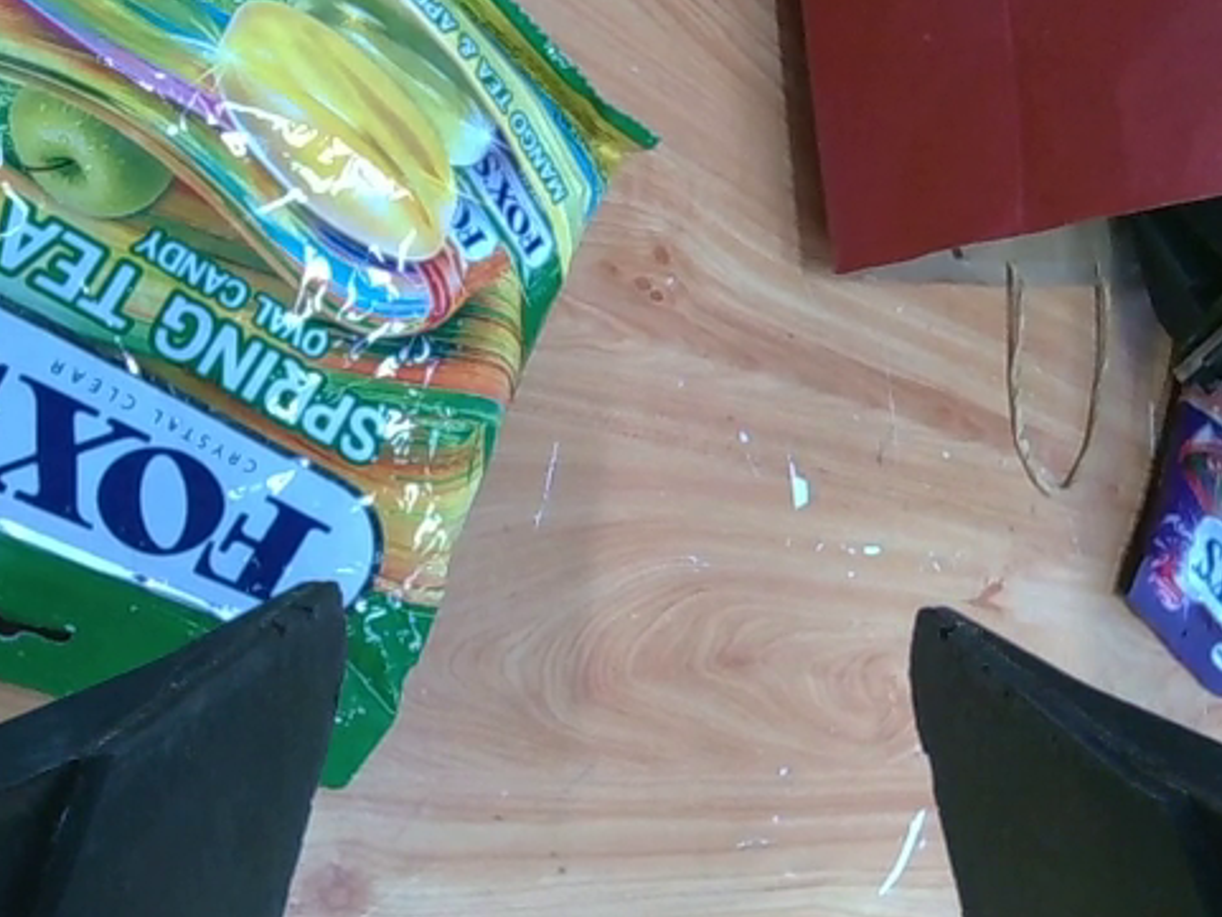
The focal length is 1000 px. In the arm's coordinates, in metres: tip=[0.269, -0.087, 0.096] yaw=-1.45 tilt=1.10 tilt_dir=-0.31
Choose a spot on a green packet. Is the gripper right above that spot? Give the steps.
Green packet: at (201, 194)
Spot straight below the gripper: (408, 593)
Gap right in the picture: about -0.048 m
Gap up in the picture: about 0.068 m
Picture right, in the arm's axes = (cos(yaw), sin(yaw)) = (cos(-1.45), sin(-1.45)) = (0.121, -0.993)
Picture up, in the arm's axes = (-sin(yaw), cos(yaw)) = (0.993, 0.121)
Move = gap right * picture right + gap up * picture up = -0.048 * (0.121, -0.993) + 0.068 * (0.993, 0.121) = (0.062, 0.056) m
Goal = tip + move = (0.269, -0.087) + (0.062, 0.056) = (0.331, -0.031) m
Length of the move = sqrt(0.062^2 + 0.056^2) = 0.084 m
Lined up (within 0.02 m)? 0.084 >= 0.02, so no
